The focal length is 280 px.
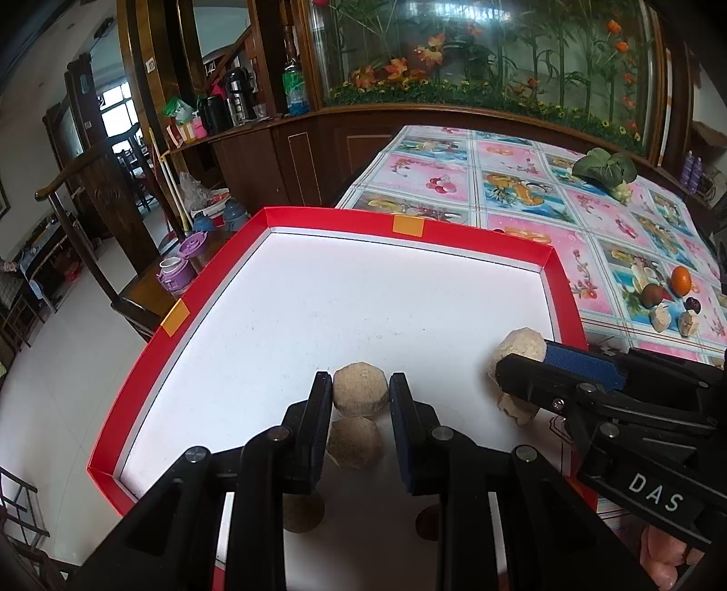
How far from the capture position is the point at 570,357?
0.369ft

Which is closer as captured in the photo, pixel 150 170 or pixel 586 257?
pixel 586 257

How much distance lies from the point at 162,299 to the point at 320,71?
125.5cm

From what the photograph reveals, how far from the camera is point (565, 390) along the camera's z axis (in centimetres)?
8.4

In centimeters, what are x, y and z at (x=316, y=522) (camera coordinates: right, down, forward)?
(-2.0, 9.5, 9.7)

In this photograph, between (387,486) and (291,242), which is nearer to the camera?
(387,486)

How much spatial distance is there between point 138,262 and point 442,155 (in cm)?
98.4

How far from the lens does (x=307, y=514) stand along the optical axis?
3.74 inches

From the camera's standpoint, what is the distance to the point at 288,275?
0.708 feet

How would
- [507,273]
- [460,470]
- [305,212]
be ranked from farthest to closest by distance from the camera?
[305,212]
[507,273]
[460,470]

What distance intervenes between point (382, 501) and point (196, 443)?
107 millimetres

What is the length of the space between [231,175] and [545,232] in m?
1.620

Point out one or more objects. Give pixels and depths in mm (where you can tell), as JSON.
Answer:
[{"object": "brown fruit", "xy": [652, 295]}, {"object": "red-rimmed tray", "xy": [454, 236], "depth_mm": 213}, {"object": "tan faceted ball", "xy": [361, 393], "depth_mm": 114}, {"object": "wooden chair", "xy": [104, 213]}, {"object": "like ball", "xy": [354, 441], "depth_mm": 113}, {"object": "flowered tablecloth", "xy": [522, 191], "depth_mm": 318}]

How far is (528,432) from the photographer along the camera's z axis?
0.401 feet

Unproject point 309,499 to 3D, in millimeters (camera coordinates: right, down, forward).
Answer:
(-22, 84, 101)

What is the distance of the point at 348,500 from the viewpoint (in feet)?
0.359

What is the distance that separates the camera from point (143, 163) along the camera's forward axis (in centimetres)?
68.7

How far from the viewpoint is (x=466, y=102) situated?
0.963m
